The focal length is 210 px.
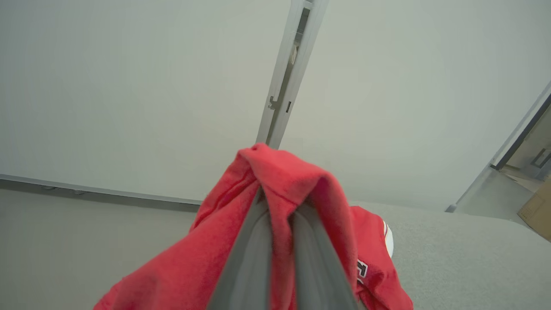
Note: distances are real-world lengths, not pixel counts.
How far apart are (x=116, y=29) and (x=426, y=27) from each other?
82.6 cm

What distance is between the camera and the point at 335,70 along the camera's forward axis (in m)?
0.619

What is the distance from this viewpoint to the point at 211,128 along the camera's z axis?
25.37 inches

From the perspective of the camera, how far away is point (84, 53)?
0.500 metres

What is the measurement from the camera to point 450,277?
36.6 cm

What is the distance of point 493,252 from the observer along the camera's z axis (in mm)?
469

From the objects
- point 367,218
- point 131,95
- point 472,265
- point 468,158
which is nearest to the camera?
point 367,218

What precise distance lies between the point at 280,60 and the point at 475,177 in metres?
1.011

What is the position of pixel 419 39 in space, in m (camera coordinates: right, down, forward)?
(0.421, -0.337, 0.603)

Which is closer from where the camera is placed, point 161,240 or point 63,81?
point 63,81

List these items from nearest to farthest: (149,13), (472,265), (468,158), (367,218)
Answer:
1. (367,218)
2. (472,265)
3. (149,13)
4. (468,158)

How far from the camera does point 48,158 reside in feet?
1.987

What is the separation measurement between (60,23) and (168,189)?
518 mm

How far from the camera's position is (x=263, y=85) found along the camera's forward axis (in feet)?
2.003

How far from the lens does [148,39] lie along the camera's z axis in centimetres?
51.1

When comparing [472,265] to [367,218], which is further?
[472,265]

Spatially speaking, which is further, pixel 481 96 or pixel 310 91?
pixel 481 96

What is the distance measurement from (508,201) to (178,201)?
306.5cm

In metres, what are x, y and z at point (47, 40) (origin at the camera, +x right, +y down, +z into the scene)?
(-0.548, -0.275, 0.473)

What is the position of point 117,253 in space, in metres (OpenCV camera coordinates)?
(-0.454, 0.284, 0.593)

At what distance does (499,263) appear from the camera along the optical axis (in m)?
0.432

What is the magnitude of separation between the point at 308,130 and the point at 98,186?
0.714 m

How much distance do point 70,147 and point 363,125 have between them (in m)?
0.915
